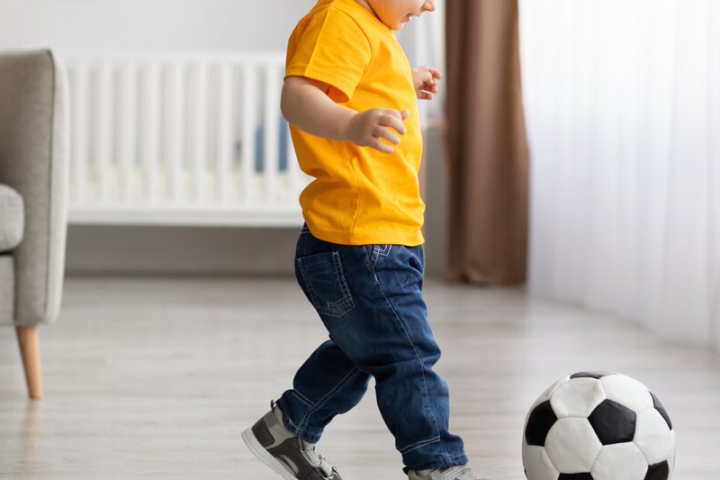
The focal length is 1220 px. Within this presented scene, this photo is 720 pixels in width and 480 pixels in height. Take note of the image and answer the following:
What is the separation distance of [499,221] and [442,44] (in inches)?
31.6

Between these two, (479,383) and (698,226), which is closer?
(479,383)

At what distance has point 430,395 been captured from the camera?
4.55 feet

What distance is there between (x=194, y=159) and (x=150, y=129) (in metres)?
0.18

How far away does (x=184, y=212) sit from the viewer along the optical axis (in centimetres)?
401

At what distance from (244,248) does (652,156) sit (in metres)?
1.93

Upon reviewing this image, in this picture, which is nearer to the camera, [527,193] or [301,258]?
[301,258]

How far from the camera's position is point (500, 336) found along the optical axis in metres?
2.93

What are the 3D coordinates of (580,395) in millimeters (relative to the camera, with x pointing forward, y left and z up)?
(1367, -247, -174)

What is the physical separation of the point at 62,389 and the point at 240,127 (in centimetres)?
234

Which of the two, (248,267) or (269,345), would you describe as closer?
(269,345)

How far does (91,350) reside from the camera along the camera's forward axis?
262cm

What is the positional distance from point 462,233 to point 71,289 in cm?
133

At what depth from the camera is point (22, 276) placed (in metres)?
2.05

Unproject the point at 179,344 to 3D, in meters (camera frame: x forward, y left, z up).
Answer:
(2.76, 0.41, -0.23)

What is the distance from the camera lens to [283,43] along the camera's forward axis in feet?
15.1

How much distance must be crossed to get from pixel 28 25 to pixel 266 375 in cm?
253

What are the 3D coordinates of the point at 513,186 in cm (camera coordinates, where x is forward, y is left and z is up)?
(408, -52, 18)

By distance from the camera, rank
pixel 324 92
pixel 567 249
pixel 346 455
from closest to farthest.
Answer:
pixel 324 92 < pixel 346 455 < pixel 567 249

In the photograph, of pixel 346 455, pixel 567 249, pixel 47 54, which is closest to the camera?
pixel 346 455

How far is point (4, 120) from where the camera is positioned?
2122 mm

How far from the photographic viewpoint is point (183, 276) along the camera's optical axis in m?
4.33

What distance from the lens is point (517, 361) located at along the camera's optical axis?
2.57 m
